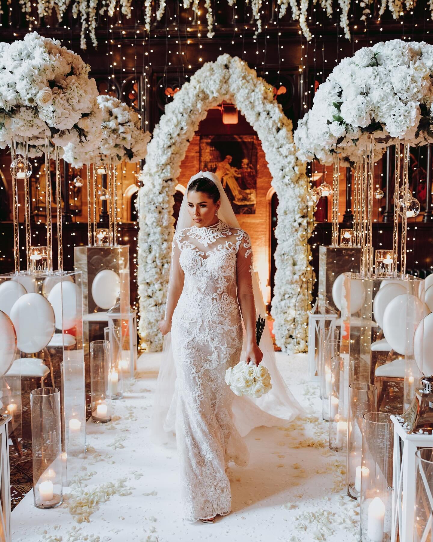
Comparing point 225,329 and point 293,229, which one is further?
point 293,229

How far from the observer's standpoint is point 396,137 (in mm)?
3867

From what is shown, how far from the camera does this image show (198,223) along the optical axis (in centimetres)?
343

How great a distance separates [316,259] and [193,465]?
560cm

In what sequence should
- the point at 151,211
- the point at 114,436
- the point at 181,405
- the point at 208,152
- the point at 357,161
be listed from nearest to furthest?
the point at 181,405
the point at 114,436
the point at 357,161
the point at 151,211
the point at 208,152

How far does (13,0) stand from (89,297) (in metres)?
5.51

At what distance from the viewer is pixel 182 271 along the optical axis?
141 inches

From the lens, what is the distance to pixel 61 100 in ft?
11.8

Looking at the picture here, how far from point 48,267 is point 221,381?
5.75 feet

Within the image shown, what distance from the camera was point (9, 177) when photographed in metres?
10.4

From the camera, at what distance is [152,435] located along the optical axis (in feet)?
14.7

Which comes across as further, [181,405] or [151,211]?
[151,211]

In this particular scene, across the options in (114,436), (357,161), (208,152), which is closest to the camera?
(114,436)

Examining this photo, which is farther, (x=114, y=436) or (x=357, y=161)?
(x=357, y=161)

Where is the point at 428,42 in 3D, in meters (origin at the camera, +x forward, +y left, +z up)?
(7.79, -3.23, 3.47)

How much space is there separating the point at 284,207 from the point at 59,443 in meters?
5.21

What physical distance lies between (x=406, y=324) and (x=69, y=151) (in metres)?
3.95

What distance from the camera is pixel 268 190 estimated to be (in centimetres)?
1211

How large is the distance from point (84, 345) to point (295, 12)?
5742mm

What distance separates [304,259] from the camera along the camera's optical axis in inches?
303

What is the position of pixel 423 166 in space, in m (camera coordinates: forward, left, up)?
(9.73, -3.93, 1.99)

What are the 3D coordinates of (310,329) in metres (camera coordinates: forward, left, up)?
(6.64, -1.22, -0.76)

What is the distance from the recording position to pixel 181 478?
3.20 m
